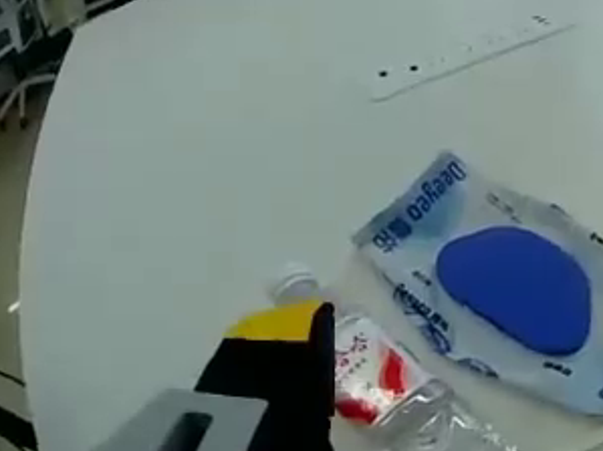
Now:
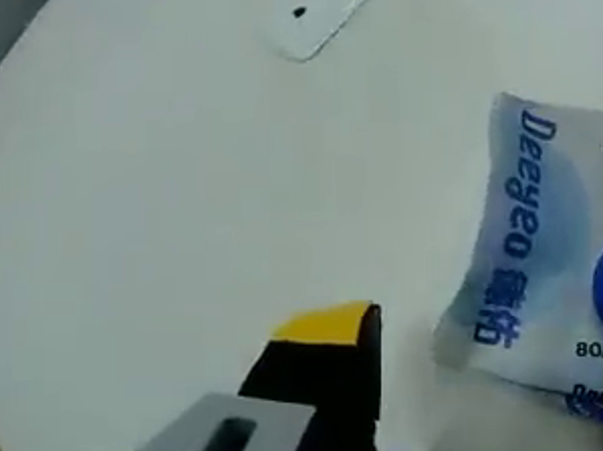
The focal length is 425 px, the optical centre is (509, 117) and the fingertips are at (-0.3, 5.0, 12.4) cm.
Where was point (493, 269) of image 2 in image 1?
[396, 216]
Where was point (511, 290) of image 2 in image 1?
[401, 230]
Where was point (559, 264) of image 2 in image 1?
[431, 234]
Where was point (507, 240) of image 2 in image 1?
[410, 207]
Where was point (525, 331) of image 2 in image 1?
[398, 250]
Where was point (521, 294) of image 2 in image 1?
[405, 235]
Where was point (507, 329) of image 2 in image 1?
[389, 245]
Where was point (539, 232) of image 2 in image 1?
[428, 213]
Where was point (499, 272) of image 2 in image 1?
[398, 219]
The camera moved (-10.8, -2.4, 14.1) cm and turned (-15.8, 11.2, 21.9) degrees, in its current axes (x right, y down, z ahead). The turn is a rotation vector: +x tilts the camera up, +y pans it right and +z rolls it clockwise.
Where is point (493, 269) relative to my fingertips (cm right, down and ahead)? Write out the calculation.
In image 1: (396, 216)
Lens distortion: small
Corrected for the turn = (396, 216) rotated by (15.8, -11.2, -21.9) degrees = (335, 154)
Shift in x = 335 - 493 = -158 px
Pixels from centre = 335 - 509 = -174 px
Depth = (focal length × move right - pixels from centre × move ahead) / shift = (425 × (-10.8) - (-174) × 14.1) / (-158) = (-4590 - (-2453.4)) / (-158) = -2136.6 / (-158) = 13.5 cm
Right of the camera ≈ -0.5 cm
Down from the camera ≈ 5.1 cm
Offset = (right, down, depth) - fingertips = (-0.5, 5.1, 13.5) - (-0.3, 5.0, 12.4) = (-0.2, 0.1, 1.1) cm
Between the fingers? maybe
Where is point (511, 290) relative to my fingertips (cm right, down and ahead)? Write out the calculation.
In image 1: (401, 230)
Lens distortion: small
Corrected for the turn = (401, 230) rotated by (15.8, -11.2, -21.9) degrees = (346, 164)
Shift in x = 346 - 511 = -165 px
Pixels from centre = 346 - 509 = -163 px
Depth = (focal length × move right - pixels from centre × move ahead) / shift = (425 × (-10.8) - (-163) × 14.1) / (-165) = (-4590 - (-2298.3)) / (-165) = -2291.7 / (-165) = 13.9 cm
Right of the camera ≈ 0.1 cm
Down from the camera ≈ 6.0 cm
Offset = (right, down, depth) - fingertips = (0.1, 6.0, 13.9) - (-0.3, 5.0, 12.4) = (0.4, 1.0, 1.5) cm
Between the fingers? maybe
